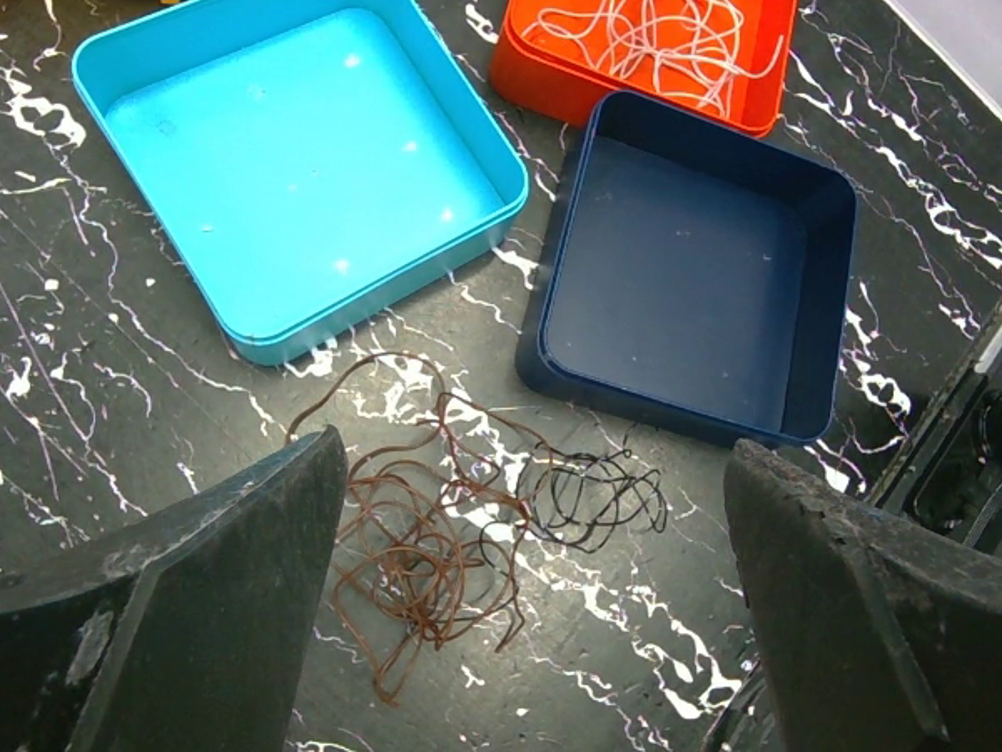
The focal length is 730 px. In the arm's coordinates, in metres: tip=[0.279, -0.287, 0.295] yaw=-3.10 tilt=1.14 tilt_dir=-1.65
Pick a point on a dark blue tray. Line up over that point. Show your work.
Dark blue tray: pixel (683, 318)
Going straight down, the gripper lands at: (402, 503)
Error right in the image ≈ 0.176 m
Error up in the image ≈ 0.123 m
Image right, in the arm's axes = (cos(yaw), sin(yaw)) = (cos(-3.10), sin(-3.10)) = (-0.999, -0.042)
Image up, in the arm's axes = (-sin(yaw), cos(yaw)) = (0.042, -0.999)
Move = error right × image right + error up × image up = 0.176 × (-0.999, -0.042) + 0.123 × (0.042, -0.999) = (-0.171, -0.130) m
New position = tip + move = (0.279, -0.287) + (-0.171, -0.130) = (0.108, -0.417) m
Length of the move = √((-0.171)² + (-0.130)²) = 0.215 m
Lined up to begin with (within 0.02 m)? 0.215 ≥ 0.02, so no
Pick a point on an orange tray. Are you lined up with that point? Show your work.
Orange tray: pixel (545, 76)
Going straight down, the gripper lands at: (402, 503)
Error right in the image ≈ 0.070 m
Error up in the image ≈ 0.258 m
Image right, in the arm's axes = (cos(yaw), sin(yaw)) = (cos(-3.10), sin(-3.10)) = (-0.999, -0.042)
Image up, in the arm's axes = (-sin(yaw), cos(yaw)) = (0.042, -0.999)
Move = error right × image right + error up × image up = 0.070 × (-0.999, -0.042) + 0.258 × (0.042, -0.999) = (-0.059, -0.261) m
New position = tip + move = (0.279, -0.287) + (-0.059, -0.261) = (0.220, -0.548) m
Length of the move = √((-0.059)² + (-0.261)²) = 0.268 m
Lined up (within 0.02 m)? 0.268 ≥ 0.02, so no
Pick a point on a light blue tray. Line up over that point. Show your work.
Light blue tray: pixel (304, 134)
Going straight down, the gripper lands at: (402, 503)
Error right in the image ≈ -0.070 m
Error up in the image ≈ 0.218 m
Image right, in the arm's axes = (cos(yaw), sin(yaw)) = (cos(-3.10), sin(-3.10)) = (-0.999, -0.042)
Image up, in the arm's axes = (-sin(yaw), cos(yaw)) = (0.042, -0.999)
Move = error right × image right + error up × image up = -0.070 × (-0.999, -0.042) + 0.218 × (0.042, -0.999) = (0.079, -0.215) m
New position = tip + move = (0.279, -0.287) + (0.079, -0.215) = (0.358, -0.502) m
Length of the move = √(0.079² + (-0.215)²) = 0.229 m
Lined up to begin with (within 0.02 m)? 0.229 ≥ 0.02, so no
